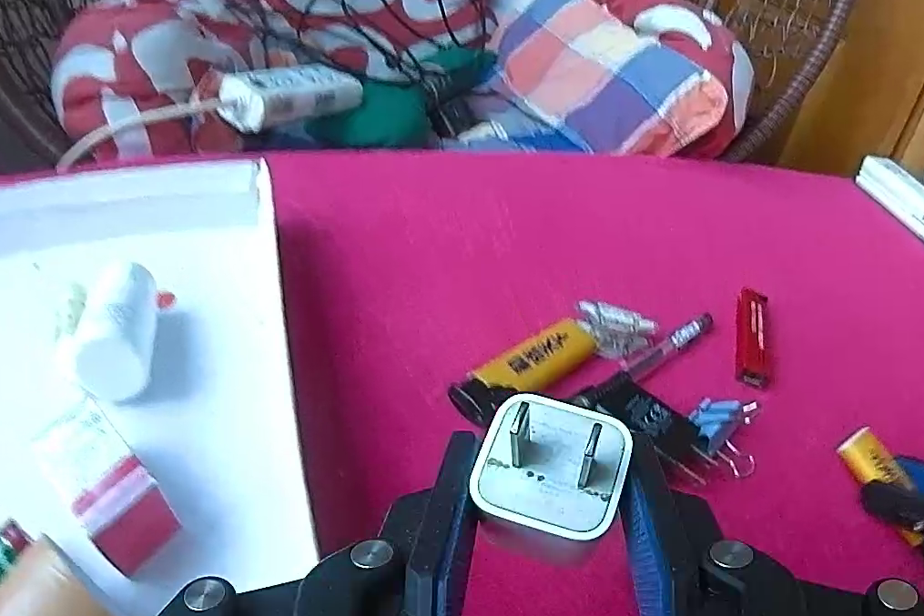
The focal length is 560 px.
[request] Of the statements the white plug charger is nearer or the white bottle at pixel <115, 331> is nearer, regarding closeness to the lens, which one is an error?
[reply] the white bottle is nearer
[request] To centre the white box at pixel <272, 284> in the next shot, should the wrist yaw right or left?
[reply] left
[request] Pushing it toward the image centre, which direction does the white bottle at pixel <115, 331> go: left or right?
[reply] right
[request] Which way does the yellow lighter slide in the picture if it's pulled away from the white bottle at pixel <115, 331>, left or right?
[reply] right
[request] If a second camera were placed far out along the first camera's view direction, facing back at it, which object would it see as closer, the yellow lighter or the white plug charger?
[reply] the yellow lighter
[request] Say someone nudges the yellow lighter straight toward the middle of the picture. Would it slide right or left?
[reply] left
